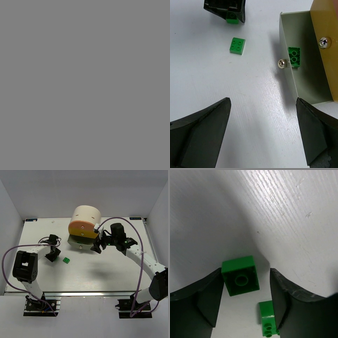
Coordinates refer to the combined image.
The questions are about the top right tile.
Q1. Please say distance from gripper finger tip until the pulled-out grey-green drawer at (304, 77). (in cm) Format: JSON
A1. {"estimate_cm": 23.9}

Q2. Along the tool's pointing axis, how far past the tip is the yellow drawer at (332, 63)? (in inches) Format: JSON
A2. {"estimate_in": 4.1}

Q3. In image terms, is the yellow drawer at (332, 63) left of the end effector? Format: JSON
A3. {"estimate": false}

